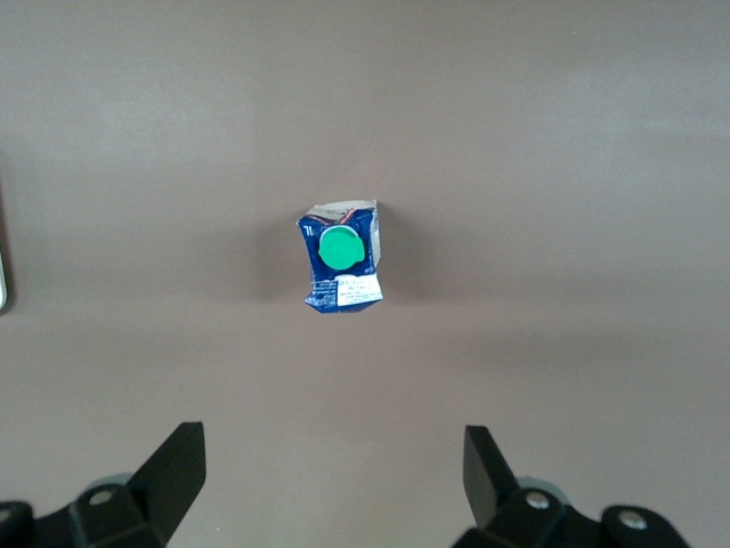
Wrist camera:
[request] Tell me if the green cap would slide into a 4.7cm opening without touching the sides.
[reply] yes
[request] What's the depth to the green cap? (in centimeters) Digits only.
[reply] 33.2
